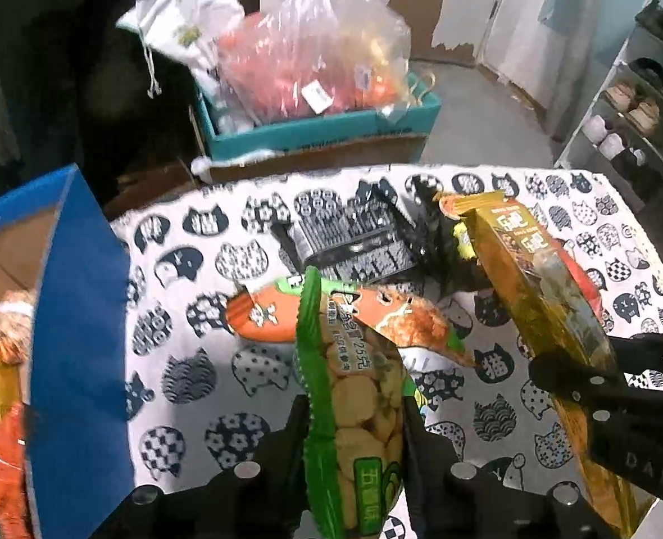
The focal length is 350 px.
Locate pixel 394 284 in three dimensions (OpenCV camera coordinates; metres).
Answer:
(0.047, 0.011, 0.257)

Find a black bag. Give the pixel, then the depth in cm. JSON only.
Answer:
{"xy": [354, 246], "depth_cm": 25.6}

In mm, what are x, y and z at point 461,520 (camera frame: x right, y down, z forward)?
(28, 55, 57)

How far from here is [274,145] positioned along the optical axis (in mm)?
427

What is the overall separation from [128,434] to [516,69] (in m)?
1.95

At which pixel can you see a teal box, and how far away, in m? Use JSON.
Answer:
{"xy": [320, 128], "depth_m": 0.431}

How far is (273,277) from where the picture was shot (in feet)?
0.87

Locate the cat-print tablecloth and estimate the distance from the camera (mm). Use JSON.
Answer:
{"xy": [197, 376], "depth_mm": 205}

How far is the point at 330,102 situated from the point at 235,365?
13.88 inches

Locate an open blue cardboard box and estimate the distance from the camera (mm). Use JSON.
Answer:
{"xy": [72, 331], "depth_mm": 147}

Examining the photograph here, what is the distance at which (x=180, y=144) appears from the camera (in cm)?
62.7

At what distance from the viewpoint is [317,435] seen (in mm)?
83

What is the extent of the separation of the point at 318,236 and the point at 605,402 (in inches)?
8.23

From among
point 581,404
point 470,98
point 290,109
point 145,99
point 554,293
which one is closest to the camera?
point 581,404

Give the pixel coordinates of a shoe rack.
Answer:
(652,99)

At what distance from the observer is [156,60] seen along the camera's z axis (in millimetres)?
371

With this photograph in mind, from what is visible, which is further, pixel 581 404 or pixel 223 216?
pixel 223 216

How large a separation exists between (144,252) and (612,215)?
1.758 ft

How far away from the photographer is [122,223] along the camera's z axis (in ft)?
0.90

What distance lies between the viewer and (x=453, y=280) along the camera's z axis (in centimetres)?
26.6

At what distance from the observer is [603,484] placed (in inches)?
3.74

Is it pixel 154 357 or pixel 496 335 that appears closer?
pixel 154 357
